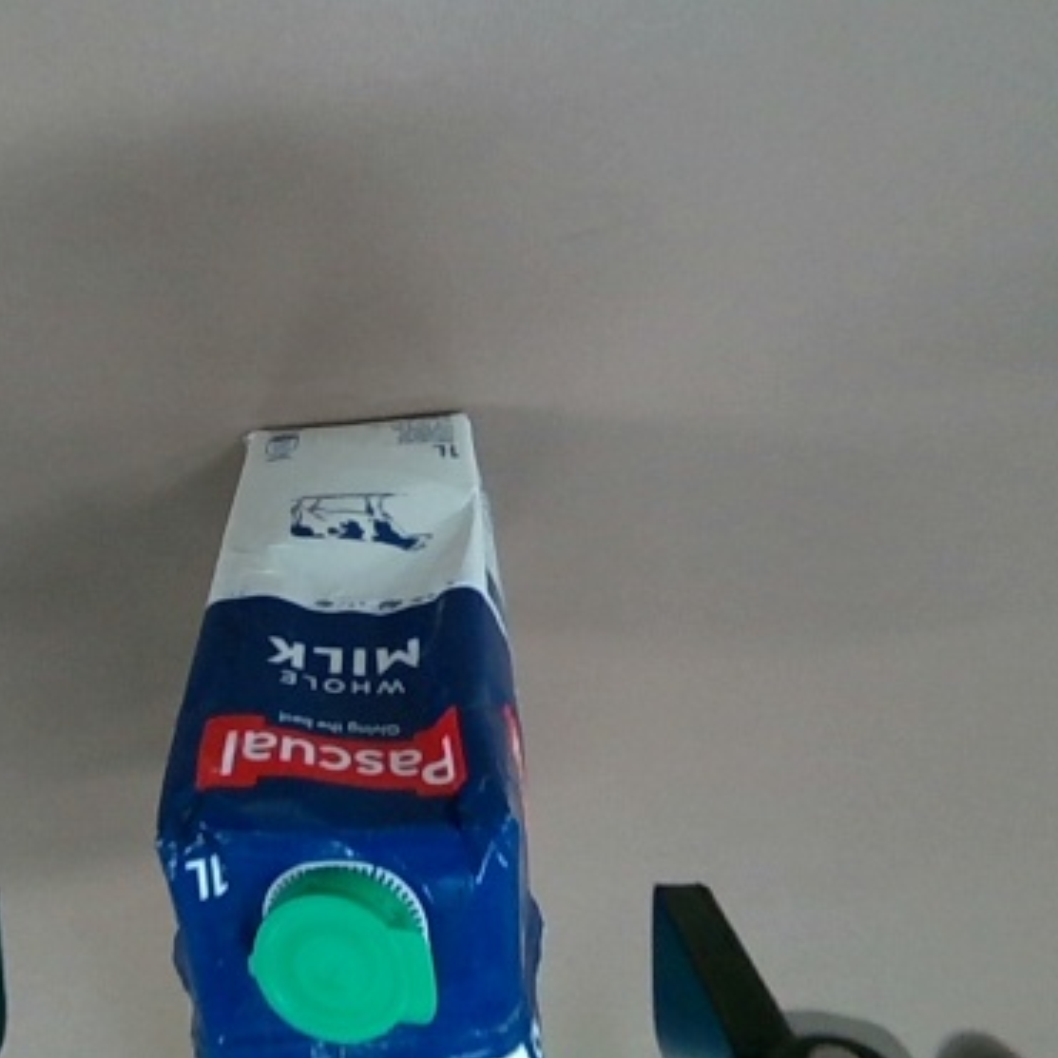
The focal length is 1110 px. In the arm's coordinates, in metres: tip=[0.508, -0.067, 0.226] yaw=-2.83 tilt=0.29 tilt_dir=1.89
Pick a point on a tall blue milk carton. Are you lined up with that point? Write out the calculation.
Tall blue milk carton: pixel (340, 799)
Where the gripper would land: (354, 456)
Offset right in the picture ~ 0.000 m
Offset up in the picture ~ -0.019 m
Picture right, in the arm's axes = (cos(yaw), sin(yaw)) = (cos(-2.83), sin(-2.83)) = (-0.952, -0.307)
Picture up, in the arm's axes = (-sin(yaw), cos(yaw)) = (0.307, -0.952)
Move = offset right * picture right + offset up * picture up = 0.000 * (-0.952, -0.307) + (-0.019) * (0.307, -0.952) = (-0.006, 0.018) m
Goal = tip + move = (0.508, -0.067) + (-0.006, 0.018) = (0.502, -0.049) m
Distance to move = sqrt((-0.006)**2 + 0.018**2) = 0.019 m
Lined up (within 0.02 m)? 0.019 < 0.02, so yes
